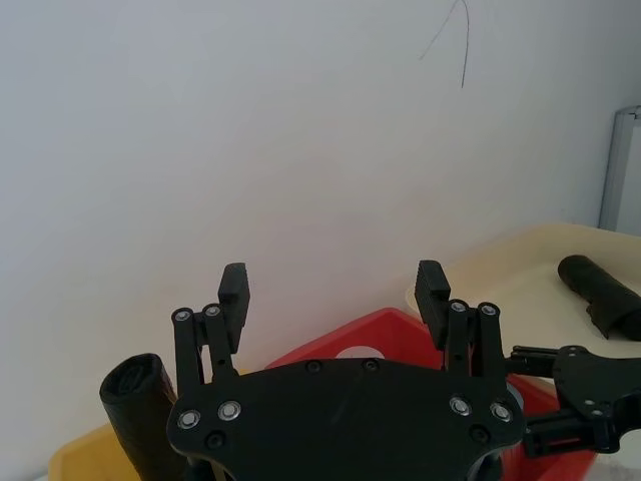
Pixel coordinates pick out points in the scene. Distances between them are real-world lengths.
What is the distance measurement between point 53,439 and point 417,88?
0.54 m

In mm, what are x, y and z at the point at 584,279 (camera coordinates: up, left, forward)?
(-56, -401, 591)

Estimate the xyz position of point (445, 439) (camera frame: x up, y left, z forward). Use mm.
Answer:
(-51, -32, 101)

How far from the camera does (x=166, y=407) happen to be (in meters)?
0.27

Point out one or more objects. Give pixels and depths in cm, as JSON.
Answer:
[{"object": "garbage bag", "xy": [135, 419], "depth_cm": 25.2}]

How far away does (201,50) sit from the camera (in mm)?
346

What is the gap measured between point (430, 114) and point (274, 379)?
47.9 cm

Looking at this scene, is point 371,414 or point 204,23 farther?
point 204,23

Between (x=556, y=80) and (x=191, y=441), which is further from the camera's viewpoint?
(x=556, y=80)

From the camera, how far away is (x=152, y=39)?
0.32m

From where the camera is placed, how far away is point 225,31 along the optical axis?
13.86 inches

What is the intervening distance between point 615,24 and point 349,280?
653mm

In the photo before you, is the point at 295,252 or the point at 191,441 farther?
the point at 295,252

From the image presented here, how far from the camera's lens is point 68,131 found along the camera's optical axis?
312 millimetres

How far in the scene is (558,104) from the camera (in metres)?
0.66

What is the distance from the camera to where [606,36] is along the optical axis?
0.67 meters

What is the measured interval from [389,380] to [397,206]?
0.44 metres

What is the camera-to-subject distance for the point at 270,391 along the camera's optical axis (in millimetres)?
114
